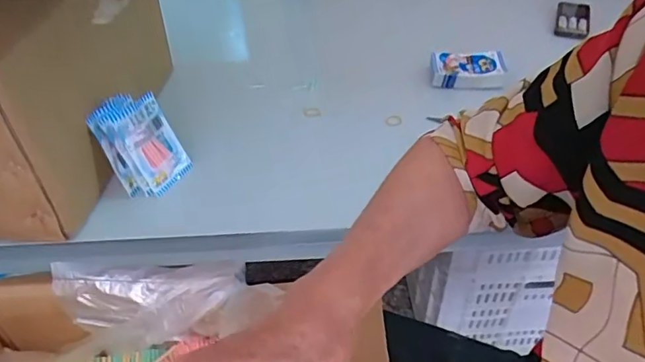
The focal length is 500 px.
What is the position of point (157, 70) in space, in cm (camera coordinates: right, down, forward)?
(-26.6, -17.9, 81.4)

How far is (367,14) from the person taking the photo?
4.704 feet

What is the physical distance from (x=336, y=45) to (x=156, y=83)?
66.5 centimetres

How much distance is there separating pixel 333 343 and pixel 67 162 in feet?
1.23

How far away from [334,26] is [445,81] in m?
0.67

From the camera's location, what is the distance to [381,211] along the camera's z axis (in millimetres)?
322

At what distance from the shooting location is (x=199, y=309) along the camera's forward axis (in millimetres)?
476

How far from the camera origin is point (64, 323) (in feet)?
1.66

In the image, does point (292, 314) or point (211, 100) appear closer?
point (292, 314)

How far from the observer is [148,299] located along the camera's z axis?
1.568 ft

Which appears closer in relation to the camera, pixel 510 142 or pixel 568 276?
pixel 568 276

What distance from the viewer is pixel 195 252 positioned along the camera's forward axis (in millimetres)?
601

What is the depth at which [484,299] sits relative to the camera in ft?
3.41

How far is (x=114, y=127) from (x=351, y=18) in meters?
0.99

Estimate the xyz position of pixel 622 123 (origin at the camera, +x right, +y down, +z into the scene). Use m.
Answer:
(0.139, -0.027, 0.234)

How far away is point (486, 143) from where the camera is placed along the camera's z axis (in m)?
0.35

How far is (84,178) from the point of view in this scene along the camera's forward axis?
516 millimetres

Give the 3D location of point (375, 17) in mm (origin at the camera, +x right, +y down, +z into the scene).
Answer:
(152, -469, 1443)

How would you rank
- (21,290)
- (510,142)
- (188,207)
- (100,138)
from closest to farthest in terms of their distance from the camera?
(510,142), (21,290), (100,138), (188,207)

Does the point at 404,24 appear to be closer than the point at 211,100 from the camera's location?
No

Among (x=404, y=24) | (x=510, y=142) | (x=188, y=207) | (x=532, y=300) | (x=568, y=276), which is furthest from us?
(x=404, y=24)

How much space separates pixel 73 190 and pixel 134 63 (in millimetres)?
326

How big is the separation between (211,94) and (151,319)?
683 millimetres
